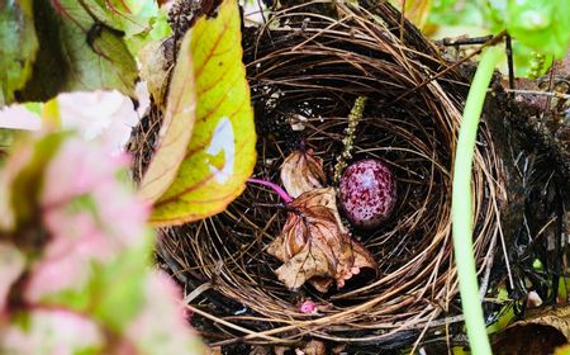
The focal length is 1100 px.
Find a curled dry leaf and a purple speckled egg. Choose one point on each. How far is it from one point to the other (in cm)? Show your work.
Curled dry leaf: pixel (317, 244), depth: about 34.2 cm
Purple speckled egg: pixel (367, 193), depth: about 35.6 cm
Difference across the image: about 2.3 cm
Depth difference = 35.6 - 34.2 = 1.4 cm
Distance = sqrt(difference across the image^2 + depth difference^2) = sqrt(2.3^2 + 1.4^2) = 2.7 cm
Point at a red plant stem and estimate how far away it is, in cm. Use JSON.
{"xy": [274, 188], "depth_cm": 36.0}
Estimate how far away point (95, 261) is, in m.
0.17
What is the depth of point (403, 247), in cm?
35.2
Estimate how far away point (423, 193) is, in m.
0.36
